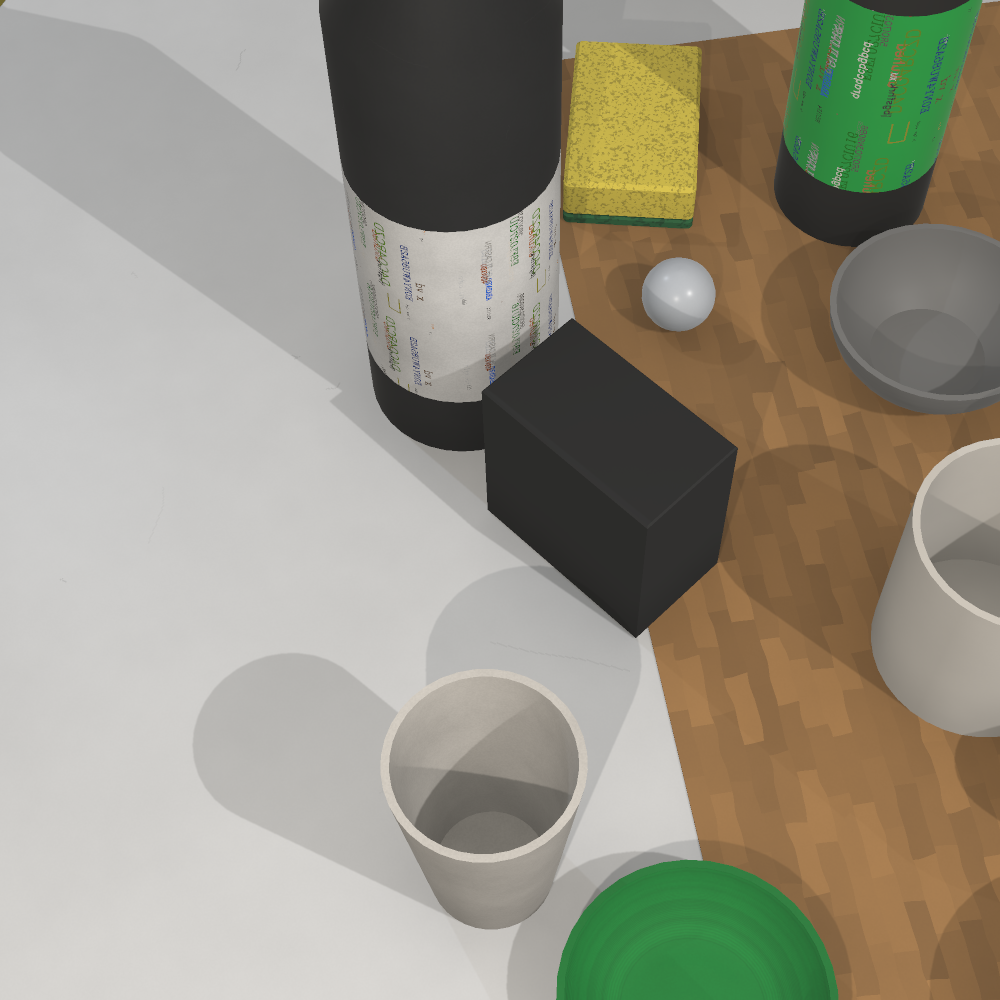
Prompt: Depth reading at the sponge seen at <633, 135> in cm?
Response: About 85.0 cm.

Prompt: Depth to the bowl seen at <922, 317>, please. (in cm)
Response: About 82.0 cm.

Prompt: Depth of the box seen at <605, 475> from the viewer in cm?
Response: About 67.0 cm.

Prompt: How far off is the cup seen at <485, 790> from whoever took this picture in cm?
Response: About 68.0 cm.

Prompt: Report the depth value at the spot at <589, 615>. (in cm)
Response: About 74.5 cm.

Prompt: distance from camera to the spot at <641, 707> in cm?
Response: About 72.2 cm.

